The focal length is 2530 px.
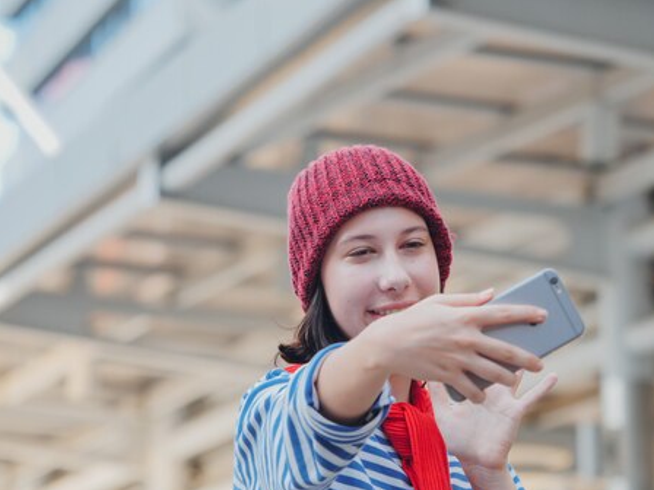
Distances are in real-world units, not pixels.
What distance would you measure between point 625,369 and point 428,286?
1561 cm

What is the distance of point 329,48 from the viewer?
1271 centimetres

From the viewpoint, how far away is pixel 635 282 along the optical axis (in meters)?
18.3

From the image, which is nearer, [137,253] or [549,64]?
[549,64]

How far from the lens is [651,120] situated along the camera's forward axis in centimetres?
1748

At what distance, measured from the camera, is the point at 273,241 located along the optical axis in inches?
798

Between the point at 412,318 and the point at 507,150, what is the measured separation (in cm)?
1460

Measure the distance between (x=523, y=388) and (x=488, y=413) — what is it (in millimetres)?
7224

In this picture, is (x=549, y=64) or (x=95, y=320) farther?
(x=95, y=320)

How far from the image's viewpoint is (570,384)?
74.4 ft

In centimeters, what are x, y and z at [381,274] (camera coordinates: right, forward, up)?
(7, 303, -4)

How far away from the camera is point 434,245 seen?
3245mm

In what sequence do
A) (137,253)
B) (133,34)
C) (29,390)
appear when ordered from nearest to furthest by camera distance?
1. (137,253)
2. (29,390)
3. (133,34)

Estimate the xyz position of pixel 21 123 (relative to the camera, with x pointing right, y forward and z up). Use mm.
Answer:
(-2062, 17087, 822)

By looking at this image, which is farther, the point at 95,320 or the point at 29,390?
the point at 29,390

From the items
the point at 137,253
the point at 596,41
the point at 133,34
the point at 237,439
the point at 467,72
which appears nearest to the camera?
the point at 237,439

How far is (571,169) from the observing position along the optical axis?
724 inches

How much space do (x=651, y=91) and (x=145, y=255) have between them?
553 centimetres

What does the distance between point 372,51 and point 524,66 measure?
101 inches

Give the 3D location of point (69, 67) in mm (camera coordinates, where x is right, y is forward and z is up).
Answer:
(-4360, 42897, 3001)

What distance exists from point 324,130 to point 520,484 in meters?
13.5

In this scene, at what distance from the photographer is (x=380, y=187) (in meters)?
3.07

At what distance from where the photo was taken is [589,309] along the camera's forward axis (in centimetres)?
2071
